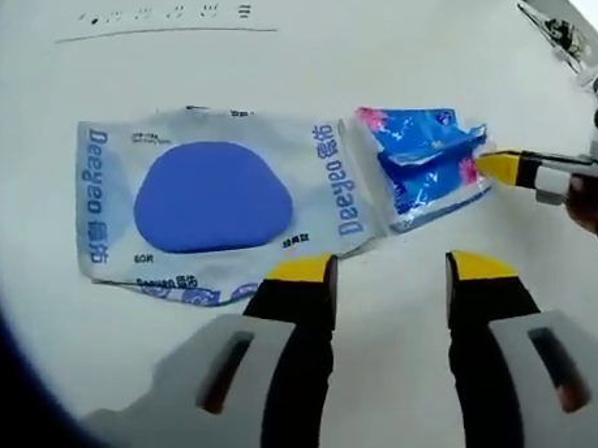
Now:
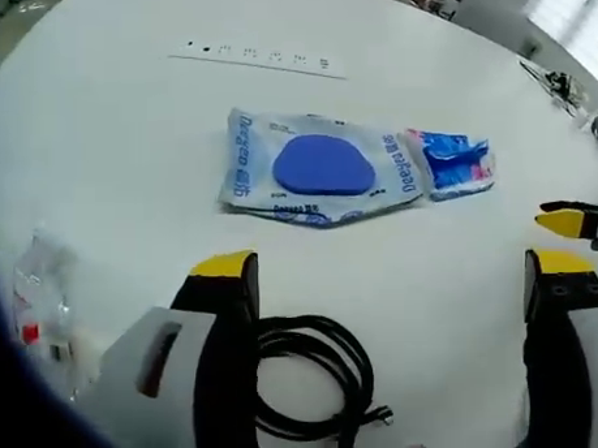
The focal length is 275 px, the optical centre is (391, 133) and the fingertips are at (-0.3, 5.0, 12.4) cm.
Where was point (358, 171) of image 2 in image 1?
[265, 202]
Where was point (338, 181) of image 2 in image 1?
[229, 225]
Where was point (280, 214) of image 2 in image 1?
[149, 289]
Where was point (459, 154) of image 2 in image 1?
[440, 152]
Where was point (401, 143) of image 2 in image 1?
[344, 141]
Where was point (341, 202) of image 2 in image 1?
[236, 263]
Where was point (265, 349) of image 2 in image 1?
out of view
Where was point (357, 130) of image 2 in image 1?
[266, 125]
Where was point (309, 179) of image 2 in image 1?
[185, 226]
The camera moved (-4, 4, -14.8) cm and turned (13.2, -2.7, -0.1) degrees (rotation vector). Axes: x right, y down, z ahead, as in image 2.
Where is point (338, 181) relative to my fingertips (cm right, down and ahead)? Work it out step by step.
In image 1: (229, 225)
Lens distortion: too large to triangulate
Estimated depth ≈ 27.4 cm
Right of the camera ≈ -5.5 cm
Down from the camera ≈ 5.0 cm
Offset = (right, down, depth) − fingertips = (-5.5, 5.0, 27.4) − (-0.3, 5.0, 12.4) = (-5.2, 0.0, 15.0) cm
Between the fingers? no
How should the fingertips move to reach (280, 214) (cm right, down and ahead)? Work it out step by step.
In image 1: (149, 289)
Lens distortion: too large to triangulate
Estimated depth ≈ 22.4 cm
Right of the camera ≈ -9.9 cm
Down from the camera ≈ 7.3 cm
Offset = (right, down, depth) − fingertips = (-9.9, 7.3, 22.4) − (-0.3, 5.0, 12.4) = (-9.6, 2.3, 10.0) cm
Between the fingers? no
